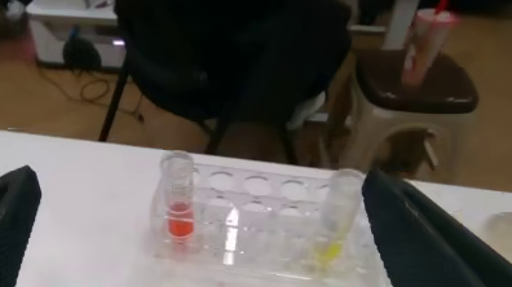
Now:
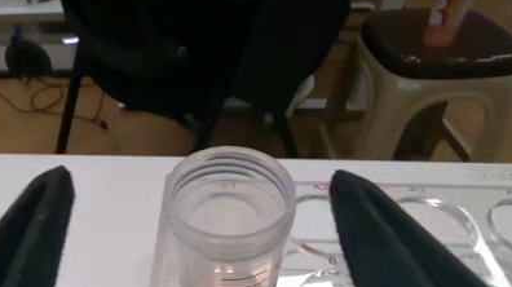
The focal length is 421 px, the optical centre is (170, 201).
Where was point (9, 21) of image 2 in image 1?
[70, 22]
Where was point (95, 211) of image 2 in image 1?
[133, 176]
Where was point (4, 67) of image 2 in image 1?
[60, 60]
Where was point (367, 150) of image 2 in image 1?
[346, 162]
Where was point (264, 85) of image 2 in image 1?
[263, 105]
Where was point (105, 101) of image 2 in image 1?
[144, 98]
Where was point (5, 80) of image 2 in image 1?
[60, 71]
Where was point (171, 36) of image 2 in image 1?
[196, 63]
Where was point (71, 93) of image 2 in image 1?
[118, 89]
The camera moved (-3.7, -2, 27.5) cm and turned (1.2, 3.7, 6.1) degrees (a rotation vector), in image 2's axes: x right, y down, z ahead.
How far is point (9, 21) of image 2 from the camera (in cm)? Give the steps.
Same point in image 1: (70, 22)
Lens distortion: small
Corrected for the turn = (70, 22) rotated by (-1.2, -3.7, -6.1) degrees = (23, 42)
Shift in y = 42 − 21 = 21 px
Pixels from centre = 42 − 201 = -159 px
Depth = (focal length × move down − pixels from centre × move ahead) ÷ shift = (421 × (-2) − (-159) × 27.5) ÷ 21 = (-842 − (-4372.5)) ÷ 21 = 3530.5 ÷ 21 = 168.1 cm
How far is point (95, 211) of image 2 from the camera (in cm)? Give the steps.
Same point in image 1: (133, 176)
Lens distortion: small
Corrected for the turn = (133, 176) rotated by (-1.2, -3.7, -6.1) degrees = (104, 190)
Shift in y = 190 − 211 = -21 px
Pixels from centre = 190 − 201 = -11 px
Depth = (focal length × move down − pixels from centre × move ahead) ÷ shift = (421 × (-2) − (-11) × 27.5) ÷ (-21) = (-842 − (-302.5)) ÷ (-21) = -539.5 ÷ (-21) = 25.7 cm
